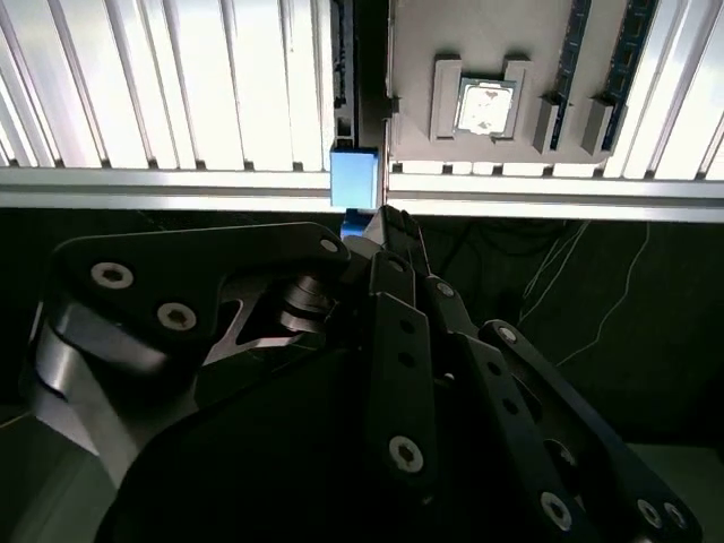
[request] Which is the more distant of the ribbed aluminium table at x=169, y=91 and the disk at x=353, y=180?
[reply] the ribbed aluminium table
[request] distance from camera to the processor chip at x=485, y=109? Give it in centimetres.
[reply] 30.9 centimetres
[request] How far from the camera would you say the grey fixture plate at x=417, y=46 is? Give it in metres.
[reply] 0.300 metres
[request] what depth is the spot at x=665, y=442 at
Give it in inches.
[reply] 72.6 inches
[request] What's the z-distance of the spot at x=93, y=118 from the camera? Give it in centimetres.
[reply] 34.3 centimetres
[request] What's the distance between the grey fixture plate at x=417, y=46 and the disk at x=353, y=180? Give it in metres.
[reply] 0.159 metres
